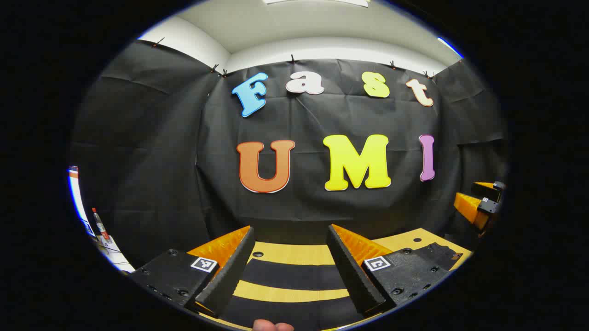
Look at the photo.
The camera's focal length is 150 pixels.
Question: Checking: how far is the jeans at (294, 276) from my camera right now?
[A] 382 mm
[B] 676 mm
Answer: A

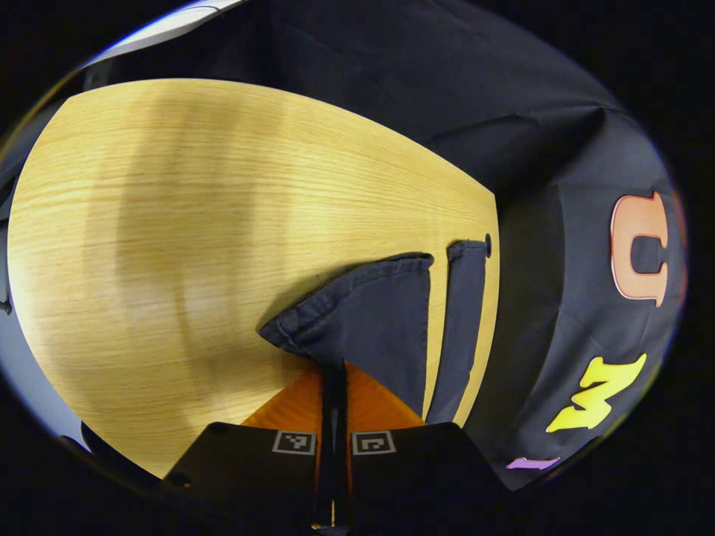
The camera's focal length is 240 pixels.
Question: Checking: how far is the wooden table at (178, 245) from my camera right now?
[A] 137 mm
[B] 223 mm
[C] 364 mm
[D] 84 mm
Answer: D

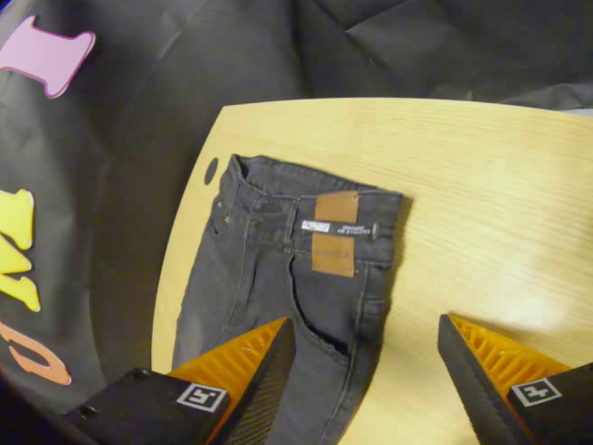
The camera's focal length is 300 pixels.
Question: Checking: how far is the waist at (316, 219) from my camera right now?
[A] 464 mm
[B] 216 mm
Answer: B

